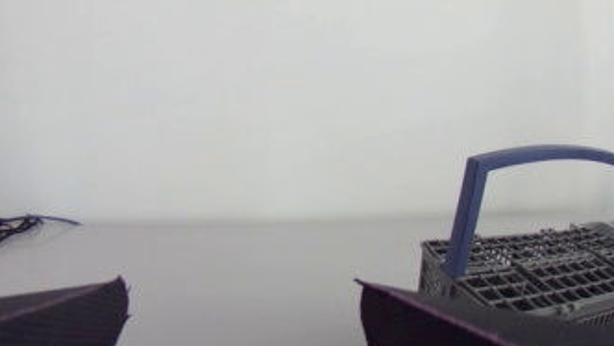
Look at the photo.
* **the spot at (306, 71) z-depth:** 773mm
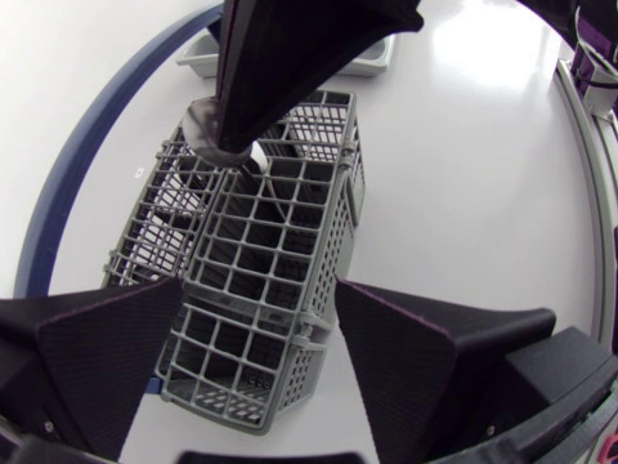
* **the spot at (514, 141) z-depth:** 271mm
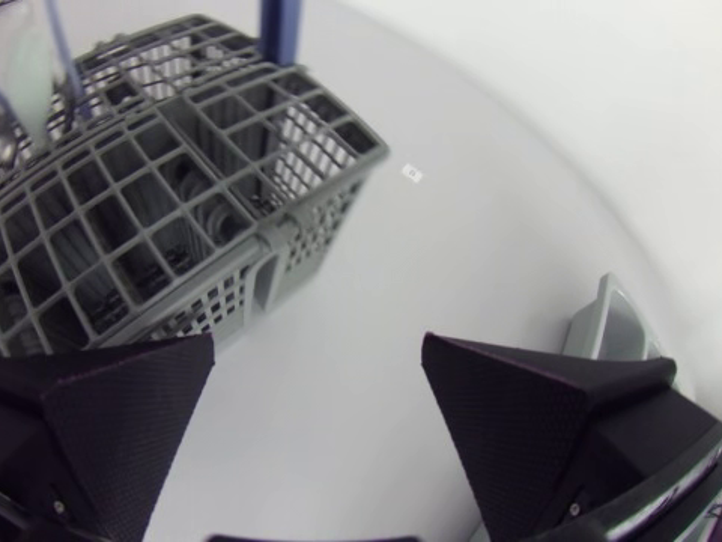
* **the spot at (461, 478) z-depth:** 201mm
